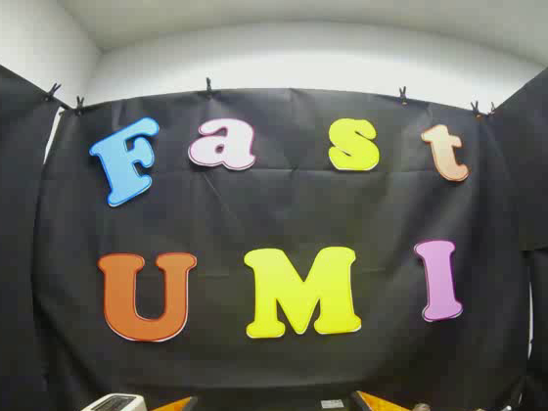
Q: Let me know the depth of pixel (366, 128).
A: I'd say 108.4 centimetres.
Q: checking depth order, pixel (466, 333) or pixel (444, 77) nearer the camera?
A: Pixel (466, 333), I think.
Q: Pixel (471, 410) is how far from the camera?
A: Somewhere near 68.3 centimetres.
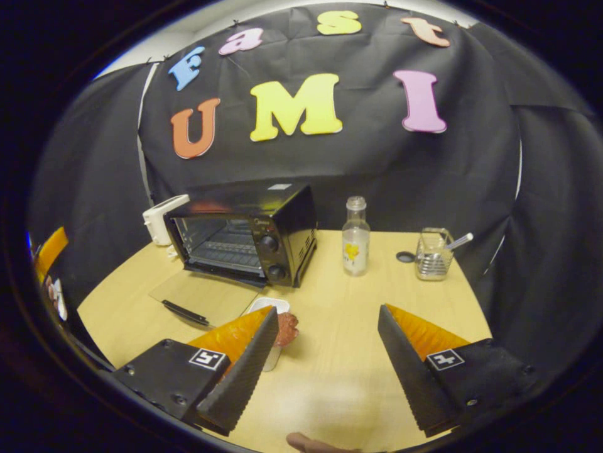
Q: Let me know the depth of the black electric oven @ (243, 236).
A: I'd say 63.1 centimetres.
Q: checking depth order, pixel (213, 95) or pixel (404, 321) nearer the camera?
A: Pixel (404, 321), I think.
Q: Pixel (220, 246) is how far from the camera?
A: Somewhere near 57.8 centimetres.
